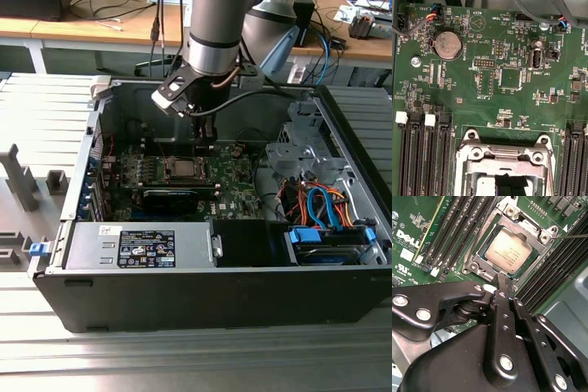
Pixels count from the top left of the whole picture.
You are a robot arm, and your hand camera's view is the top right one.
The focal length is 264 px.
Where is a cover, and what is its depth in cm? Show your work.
Pixel: (504, 155)
Edges: (455, 169), (553, 173)
Size in the image = sqrt((553 - 455)**2 + (173 - 169)**2) = 98 px
True size ~ 7.5 cm
Depth = focal length * true size / size in the image = 264 * 7.5 / 98 = 20.2 cm
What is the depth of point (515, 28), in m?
0.200
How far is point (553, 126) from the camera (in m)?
0.203
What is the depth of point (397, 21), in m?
0.192
